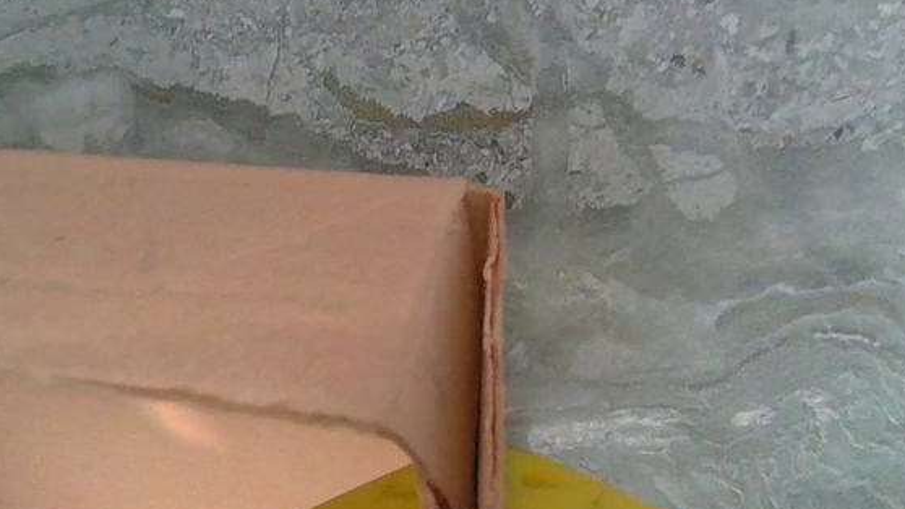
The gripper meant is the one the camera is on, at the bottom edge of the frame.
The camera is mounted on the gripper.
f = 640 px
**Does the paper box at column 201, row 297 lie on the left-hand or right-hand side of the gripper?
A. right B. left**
B

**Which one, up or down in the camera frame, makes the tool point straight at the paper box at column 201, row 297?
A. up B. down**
A

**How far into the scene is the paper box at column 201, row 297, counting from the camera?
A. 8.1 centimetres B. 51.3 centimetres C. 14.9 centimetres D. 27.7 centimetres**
A

